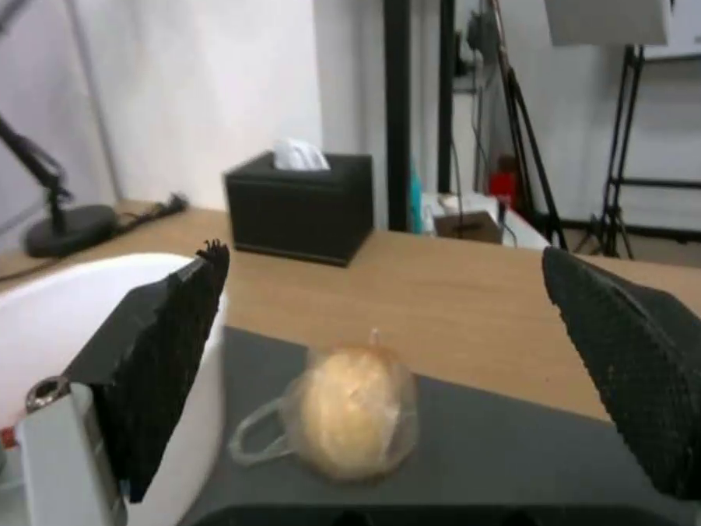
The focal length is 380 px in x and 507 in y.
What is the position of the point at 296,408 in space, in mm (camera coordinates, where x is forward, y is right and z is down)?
(328, -47, 95)

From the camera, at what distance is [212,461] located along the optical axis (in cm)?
29.9

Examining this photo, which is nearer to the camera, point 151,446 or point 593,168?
point 151,446

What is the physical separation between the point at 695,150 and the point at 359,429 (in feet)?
9.032

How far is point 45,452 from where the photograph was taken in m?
0.063

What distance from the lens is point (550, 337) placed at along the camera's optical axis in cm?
38.4

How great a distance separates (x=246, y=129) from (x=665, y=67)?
243.8 centimetres

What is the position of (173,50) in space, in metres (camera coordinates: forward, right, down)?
(0.697, -0.328, -0.294)

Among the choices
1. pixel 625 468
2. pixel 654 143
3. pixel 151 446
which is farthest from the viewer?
pixel 654 143

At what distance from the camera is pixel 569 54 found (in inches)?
89.00

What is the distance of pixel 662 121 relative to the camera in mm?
2125

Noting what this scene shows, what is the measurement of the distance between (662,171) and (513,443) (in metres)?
2.637

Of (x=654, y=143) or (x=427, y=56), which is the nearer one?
(x=427, y=56)

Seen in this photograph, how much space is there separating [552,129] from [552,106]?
0.359ft

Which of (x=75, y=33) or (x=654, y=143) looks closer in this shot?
(x=75, y=33)

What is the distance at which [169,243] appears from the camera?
667 mm

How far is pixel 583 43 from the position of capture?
144.4 centimetres

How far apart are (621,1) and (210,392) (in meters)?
1.538

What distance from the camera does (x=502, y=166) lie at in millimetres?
2586

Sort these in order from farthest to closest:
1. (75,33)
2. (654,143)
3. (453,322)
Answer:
(654,143)
(75,33)
(453,322)

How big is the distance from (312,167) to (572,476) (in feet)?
1.409

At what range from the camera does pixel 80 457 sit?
0.062 m

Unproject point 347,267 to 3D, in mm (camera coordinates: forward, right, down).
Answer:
(539, -4, 5)
